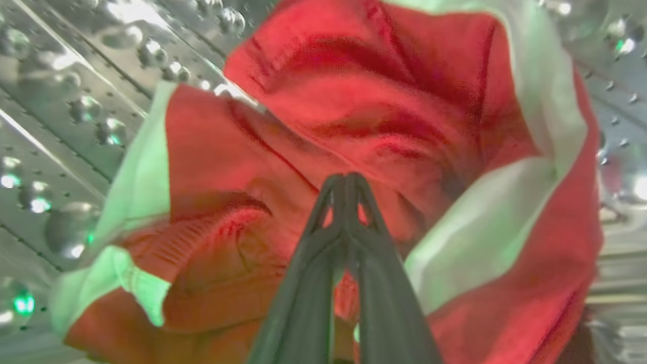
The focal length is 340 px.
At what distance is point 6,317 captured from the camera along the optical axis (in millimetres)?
167

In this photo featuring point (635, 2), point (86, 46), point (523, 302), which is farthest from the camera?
point (86, 46)

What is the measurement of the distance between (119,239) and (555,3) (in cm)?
23.8

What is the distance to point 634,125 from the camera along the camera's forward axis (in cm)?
13.2

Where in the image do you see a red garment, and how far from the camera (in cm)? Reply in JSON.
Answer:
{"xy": [361, 82], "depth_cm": 14.1}

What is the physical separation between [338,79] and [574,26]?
0.383ft

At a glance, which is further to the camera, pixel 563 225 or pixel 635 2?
pixel 635 2

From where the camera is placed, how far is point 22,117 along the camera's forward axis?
17.9 centimetres

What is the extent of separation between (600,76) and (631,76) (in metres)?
0.012

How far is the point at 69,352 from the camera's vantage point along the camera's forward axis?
6.76 inches

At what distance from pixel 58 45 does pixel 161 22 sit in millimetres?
56

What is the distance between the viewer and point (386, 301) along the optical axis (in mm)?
67

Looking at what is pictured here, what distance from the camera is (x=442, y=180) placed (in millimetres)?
136

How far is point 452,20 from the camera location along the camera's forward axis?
13.4cm

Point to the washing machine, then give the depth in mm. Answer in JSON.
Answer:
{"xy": [21, 96], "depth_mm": 180}

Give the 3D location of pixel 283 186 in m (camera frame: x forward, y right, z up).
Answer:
(0.167, -0.019, -0.002)

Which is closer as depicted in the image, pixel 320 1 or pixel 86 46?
pixel 320 1

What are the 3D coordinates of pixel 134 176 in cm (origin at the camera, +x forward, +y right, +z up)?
(18.0, -9.7, 0.3)

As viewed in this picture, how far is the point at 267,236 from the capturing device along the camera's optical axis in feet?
0.599
